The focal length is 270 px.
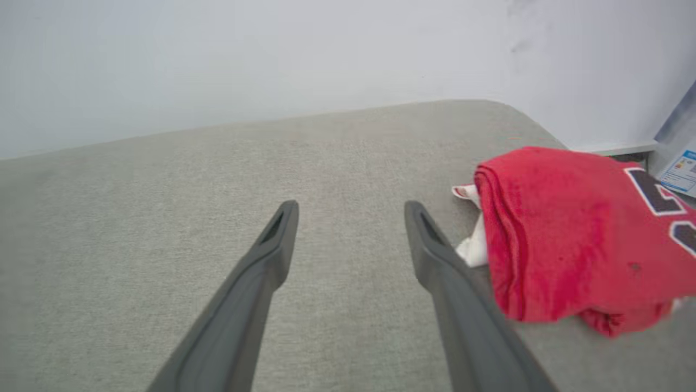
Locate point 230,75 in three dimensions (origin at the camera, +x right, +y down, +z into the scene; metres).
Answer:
(-0.230, -0.232, 0.520)

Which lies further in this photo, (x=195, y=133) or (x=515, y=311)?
(x=195, y=133)

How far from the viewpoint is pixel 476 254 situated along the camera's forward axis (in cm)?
18.7

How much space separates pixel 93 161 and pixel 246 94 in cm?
28.4

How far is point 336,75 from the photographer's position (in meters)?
0.54

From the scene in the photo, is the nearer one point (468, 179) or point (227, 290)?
point (227, 290)

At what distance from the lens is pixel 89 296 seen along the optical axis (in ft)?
0.68

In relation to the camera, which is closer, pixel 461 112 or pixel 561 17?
pixel 461 112

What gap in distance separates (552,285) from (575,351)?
5.2cm

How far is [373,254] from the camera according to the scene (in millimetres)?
217

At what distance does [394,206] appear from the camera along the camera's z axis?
0.830 ft

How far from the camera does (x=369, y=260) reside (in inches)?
8.40

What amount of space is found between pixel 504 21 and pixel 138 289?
0.67 metres

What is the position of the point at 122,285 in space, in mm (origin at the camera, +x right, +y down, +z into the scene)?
(-183, 75, 212)

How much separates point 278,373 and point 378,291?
84mm

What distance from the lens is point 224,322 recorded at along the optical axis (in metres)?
0.06

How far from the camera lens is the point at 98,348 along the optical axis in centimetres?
17.9

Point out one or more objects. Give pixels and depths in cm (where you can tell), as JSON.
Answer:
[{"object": "printed paper", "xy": [680, 171]}, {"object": "red garment", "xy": [571, 234], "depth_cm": 16.0}]
